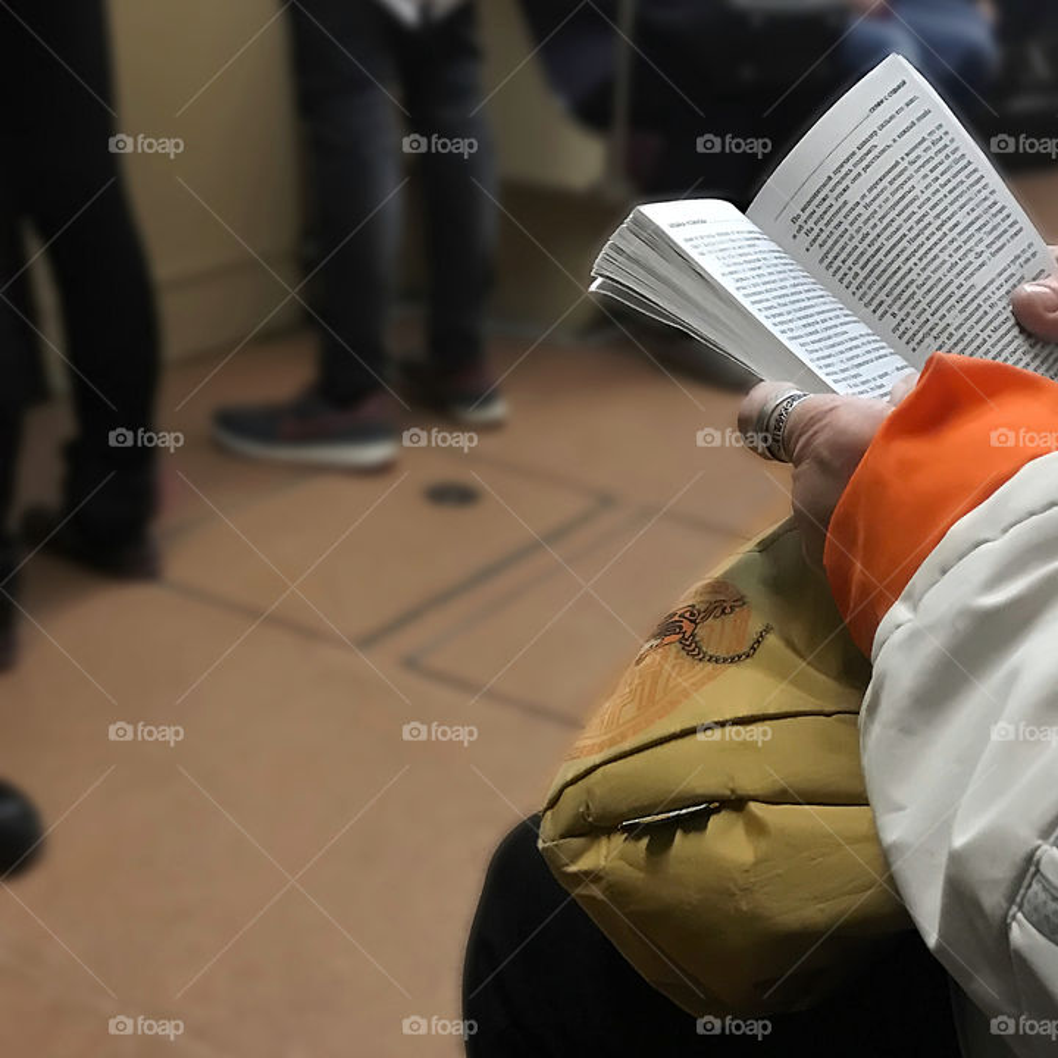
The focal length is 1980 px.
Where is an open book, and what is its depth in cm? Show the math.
Position in the image: (851, 253)
Endpoints: (595, 262), (1049, 253)
Apparent size = √((1049 − 595)² + (262 − 253)²) = 454 px
True size ≈ 21.0 cm
Distance = focal length × true size / apparent size = 1980 × 21.0 / 454 = 91.6 cm
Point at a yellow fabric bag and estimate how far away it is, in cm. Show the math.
Position in the image: (733, 800)
Endpoints: (720, 1011), (751, 544)
Apparent size = √((751 − 720)² + (1011 − 544)²) = 468 px
True size ≈ 19.4 cm
Distance = focal length × true size / apparent size = 1980 × 19.4 / 468 = 82.1 cm
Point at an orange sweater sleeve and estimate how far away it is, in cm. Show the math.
Position in the image: (944, 472)
Endpoints: (829, 581), (1044, 378)
Apparent size = √((1044 − 829)² + (581 − 378)²) = 296 px
True size ≈ 12.1 cm
Distance = focal length × true size / apparent size = 1980 × 12.1 / 296 = 80.9 cm
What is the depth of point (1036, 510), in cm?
76.5
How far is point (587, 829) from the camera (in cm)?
83.4
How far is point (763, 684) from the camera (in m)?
0.845
